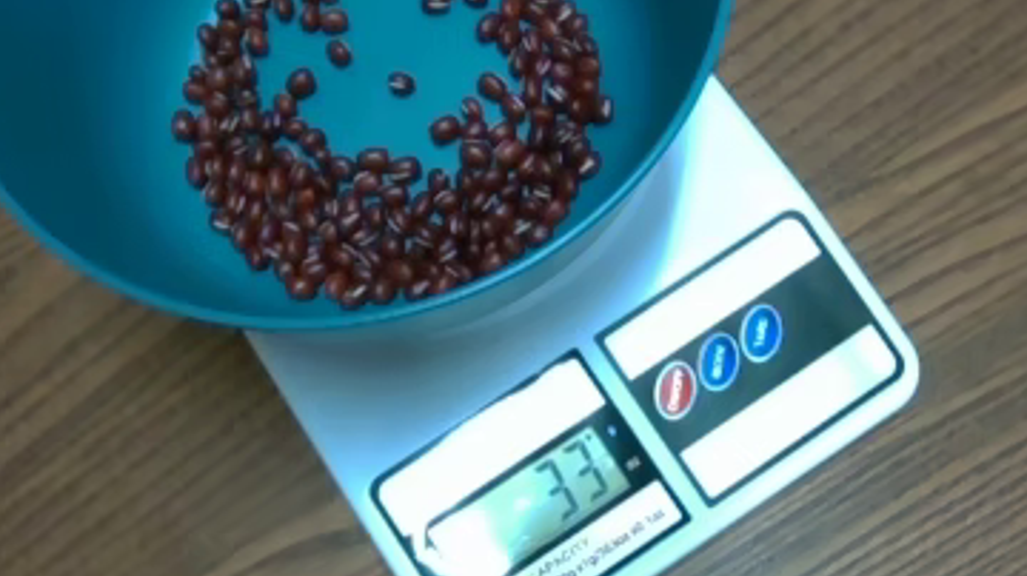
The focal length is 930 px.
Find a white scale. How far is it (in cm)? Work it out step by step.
Pixel: (549, 437)
Edge pixels: (359, 518), (828, 225)
Apparent size = √((828 − 359)² + (518 − 225)²) = 553 px
Physical size ≈ 15.2 cm
Depth = focal length × physical size / apparent size = 930 × 15.2 / 553 = 25.6 cm
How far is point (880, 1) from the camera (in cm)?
29.5
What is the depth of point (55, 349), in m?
0.282
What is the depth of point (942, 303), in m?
0.274
